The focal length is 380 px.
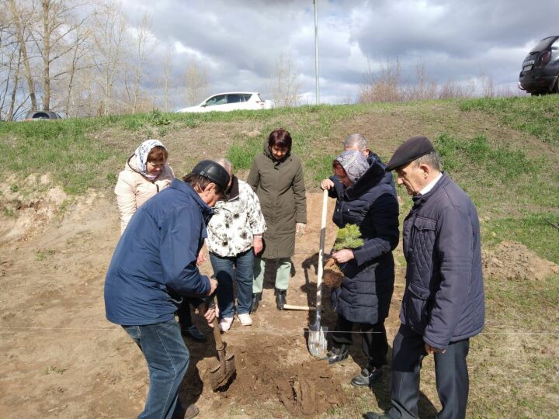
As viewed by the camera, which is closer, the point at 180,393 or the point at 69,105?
the point at 180,393

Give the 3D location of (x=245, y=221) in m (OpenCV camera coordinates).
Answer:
(-0.34, 0.12, 3.88)

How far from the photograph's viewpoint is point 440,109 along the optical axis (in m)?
10.4

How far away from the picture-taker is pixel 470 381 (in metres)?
3.17

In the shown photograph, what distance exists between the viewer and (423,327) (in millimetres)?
2143

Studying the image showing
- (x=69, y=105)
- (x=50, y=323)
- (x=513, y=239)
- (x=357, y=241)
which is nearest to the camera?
(x=357, y=241)

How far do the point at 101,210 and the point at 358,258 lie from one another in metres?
6.85

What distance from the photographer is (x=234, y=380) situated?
319cm

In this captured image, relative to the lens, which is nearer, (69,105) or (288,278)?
(288,278)

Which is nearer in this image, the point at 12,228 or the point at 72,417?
the point at 72,417

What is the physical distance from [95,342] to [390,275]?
9.82 feet

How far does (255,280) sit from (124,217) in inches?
65.8

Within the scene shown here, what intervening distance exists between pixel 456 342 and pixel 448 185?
85cm

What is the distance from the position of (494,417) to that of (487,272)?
2973 millimetres

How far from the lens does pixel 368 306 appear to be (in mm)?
2898

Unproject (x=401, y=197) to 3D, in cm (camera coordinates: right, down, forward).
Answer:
(244, -24, 774)

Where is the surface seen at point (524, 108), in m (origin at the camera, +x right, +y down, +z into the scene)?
(6.20, -2.56, 9.74)

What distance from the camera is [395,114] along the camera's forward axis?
10391 millimetres

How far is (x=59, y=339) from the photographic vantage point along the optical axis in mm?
3980

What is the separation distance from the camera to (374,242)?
9.06 feet

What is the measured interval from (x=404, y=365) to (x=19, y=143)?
10.7 meters

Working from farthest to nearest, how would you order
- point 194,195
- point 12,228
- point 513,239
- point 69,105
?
point 69,105, point 12,228, point 513,239, point 194,195

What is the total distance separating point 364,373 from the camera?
312 cm
